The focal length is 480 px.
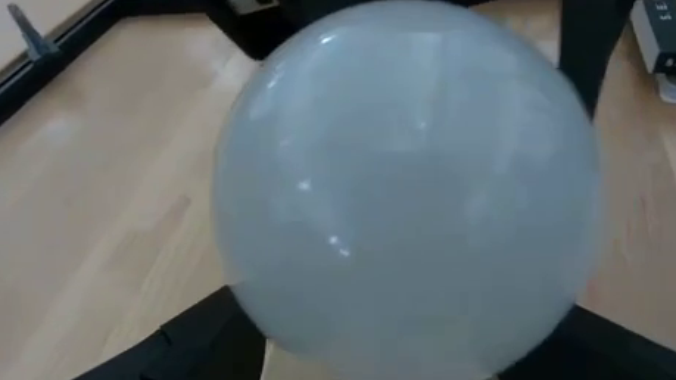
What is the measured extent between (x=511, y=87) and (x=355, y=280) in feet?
0.11

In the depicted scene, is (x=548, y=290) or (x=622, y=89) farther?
(x=622, y=89)

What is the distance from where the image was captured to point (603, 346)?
69 mm

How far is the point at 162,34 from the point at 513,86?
469mm

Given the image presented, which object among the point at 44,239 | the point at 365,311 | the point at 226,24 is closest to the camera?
the point at 365,311

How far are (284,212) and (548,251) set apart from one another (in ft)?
0.11

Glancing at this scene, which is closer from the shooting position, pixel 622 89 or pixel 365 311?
pixel 365 311

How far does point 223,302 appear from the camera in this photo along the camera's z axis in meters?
0.09

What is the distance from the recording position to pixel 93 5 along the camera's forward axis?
0.50 m

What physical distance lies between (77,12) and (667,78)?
1.810 feet

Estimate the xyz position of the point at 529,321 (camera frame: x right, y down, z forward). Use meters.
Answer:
(0.026, 0.018, 0.064)

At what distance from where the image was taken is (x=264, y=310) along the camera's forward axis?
0.07 metres

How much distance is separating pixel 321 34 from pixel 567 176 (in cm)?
3.9

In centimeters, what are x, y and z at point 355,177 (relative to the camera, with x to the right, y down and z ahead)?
(0.2, -0.2, 6.0)

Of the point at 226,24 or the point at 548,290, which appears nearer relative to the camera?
the point at 548,290

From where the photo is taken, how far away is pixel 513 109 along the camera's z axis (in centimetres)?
6.2

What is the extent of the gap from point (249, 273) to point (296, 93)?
0.085ft

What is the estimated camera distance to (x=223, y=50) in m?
0.42

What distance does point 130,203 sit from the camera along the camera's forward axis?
29.0cm

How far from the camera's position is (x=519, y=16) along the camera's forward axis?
38.8cm

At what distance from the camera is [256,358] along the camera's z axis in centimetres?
9.1

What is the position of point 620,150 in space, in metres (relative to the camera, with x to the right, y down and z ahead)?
(0.155, -0.021, 0.263)

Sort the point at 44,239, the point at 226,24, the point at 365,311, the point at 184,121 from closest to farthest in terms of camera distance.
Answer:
the point at 365,311
the point at 226,24
the point at 44,239
the point at 184,121
